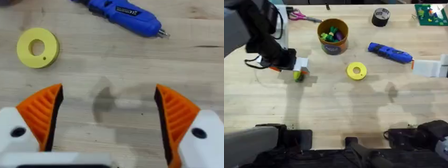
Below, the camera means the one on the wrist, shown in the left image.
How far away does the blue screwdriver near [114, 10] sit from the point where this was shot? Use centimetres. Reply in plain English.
The blue screwdriver near [114, 10] has a depth from the camera of 37.3 centimetres.
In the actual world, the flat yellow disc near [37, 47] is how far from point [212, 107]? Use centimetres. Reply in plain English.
The real-world distance between the flat yellow disc near [37, 47] and point [212, 107] is approximately 38.9 centimetres.
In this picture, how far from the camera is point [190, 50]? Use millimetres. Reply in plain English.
The distance between the lens and point [190, 50] is 406 millimetres.
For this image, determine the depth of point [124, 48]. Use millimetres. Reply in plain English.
Point [124, 48] appears at a camera distance of 410 millimetres.
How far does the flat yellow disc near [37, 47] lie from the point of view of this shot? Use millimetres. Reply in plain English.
The distance from the camera to the flat yellow disc near [37, 47] is 414 millimetres.
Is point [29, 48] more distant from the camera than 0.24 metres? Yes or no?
Yes.
